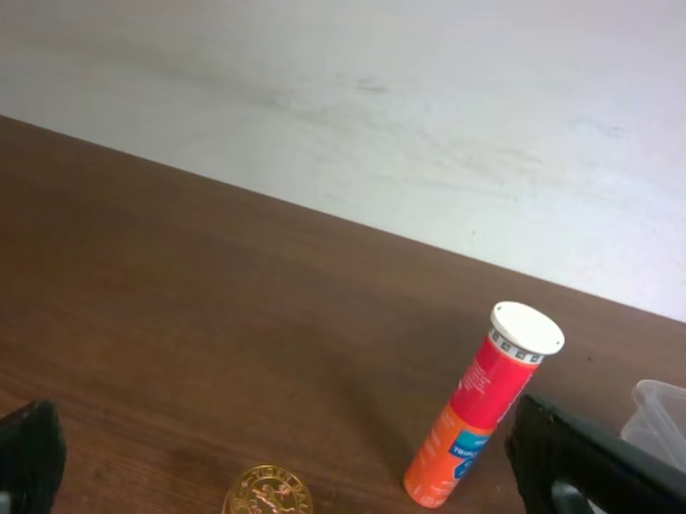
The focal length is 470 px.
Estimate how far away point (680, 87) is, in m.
0.487
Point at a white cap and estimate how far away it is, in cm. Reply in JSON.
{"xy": [523, 326], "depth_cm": 21.4}
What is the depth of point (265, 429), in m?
0.303
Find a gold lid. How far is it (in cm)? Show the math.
Location: (269, 491)
Edges: (230, 489), (306, 489)
Size in pixels = 306 - 230 = 76 px
Physical size ≈ 4.4 cm
Distance = focal length · physical size / size in pixels = 470 · 4.4 / 76 = 27.2 cm
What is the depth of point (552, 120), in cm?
52.5
